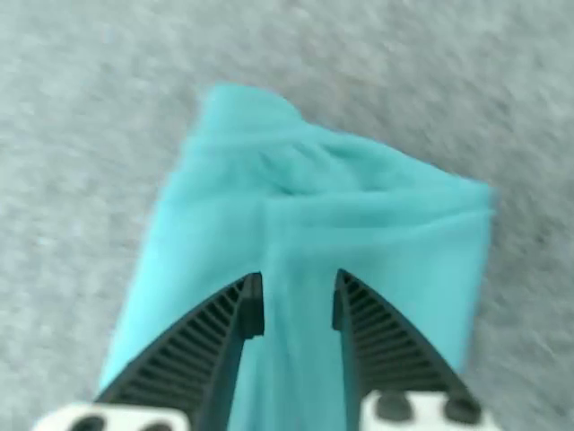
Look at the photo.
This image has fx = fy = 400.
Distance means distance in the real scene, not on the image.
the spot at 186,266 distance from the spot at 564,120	0.159m
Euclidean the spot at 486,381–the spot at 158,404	0.118m
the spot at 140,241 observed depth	0.202m
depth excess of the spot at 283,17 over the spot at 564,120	0.052m
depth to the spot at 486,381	0.144m
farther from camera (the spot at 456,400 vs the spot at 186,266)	the spot at 186,266
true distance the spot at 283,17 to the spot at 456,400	0.197m
